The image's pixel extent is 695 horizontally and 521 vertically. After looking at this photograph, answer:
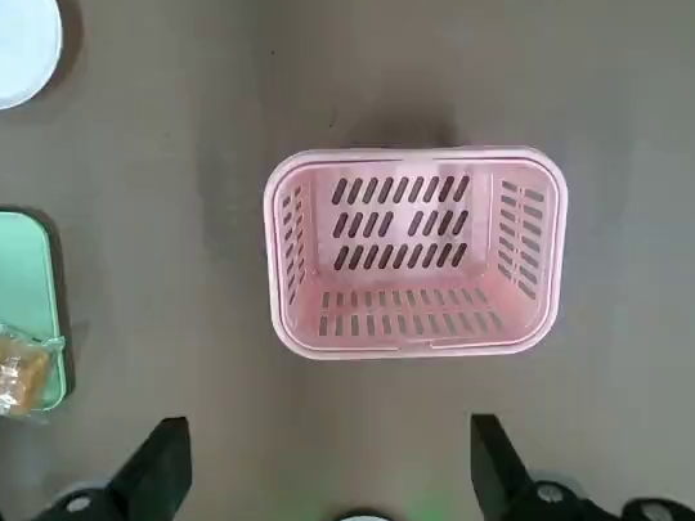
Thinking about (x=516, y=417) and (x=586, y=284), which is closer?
(x=586, y=284)

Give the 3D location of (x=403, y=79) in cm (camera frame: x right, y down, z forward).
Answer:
(6.3, -20.5, 55.5)

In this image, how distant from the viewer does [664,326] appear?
639 mm

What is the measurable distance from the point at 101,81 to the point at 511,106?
0.467 meters

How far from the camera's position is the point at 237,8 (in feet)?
1.758

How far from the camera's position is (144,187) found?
59.5 cm

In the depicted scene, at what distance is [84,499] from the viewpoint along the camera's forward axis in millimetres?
101

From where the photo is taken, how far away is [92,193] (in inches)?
23.53

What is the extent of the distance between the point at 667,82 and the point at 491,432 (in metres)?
0.593

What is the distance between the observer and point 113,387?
674 millimetres

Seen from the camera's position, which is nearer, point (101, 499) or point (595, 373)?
point (101, 499)

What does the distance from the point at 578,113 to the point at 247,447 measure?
604mm

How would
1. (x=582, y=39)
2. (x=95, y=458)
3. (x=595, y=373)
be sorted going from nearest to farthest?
(x=582, y=39), (x=595, y=373), (x=95, y=458)

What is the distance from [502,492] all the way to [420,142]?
1.663ft

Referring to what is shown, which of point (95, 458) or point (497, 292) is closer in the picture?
point (497, 292)

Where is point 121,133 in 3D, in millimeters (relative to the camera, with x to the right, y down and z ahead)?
(-261, -148, 577)

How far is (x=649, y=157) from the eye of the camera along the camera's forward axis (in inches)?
22.68

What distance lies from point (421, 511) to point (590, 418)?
0.896 ft

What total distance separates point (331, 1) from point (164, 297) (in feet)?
1.330

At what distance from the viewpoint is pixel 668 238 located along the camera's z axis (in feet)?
1.983

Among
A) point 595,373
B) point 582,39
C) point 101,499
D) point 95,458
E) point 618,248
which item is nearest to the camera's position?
point 101,499

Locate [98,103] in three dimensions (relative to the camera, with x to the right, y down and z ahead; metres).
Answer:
(-0.284, -0.179, 0.567)

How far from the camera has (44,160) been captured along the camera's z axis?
1.926 ft
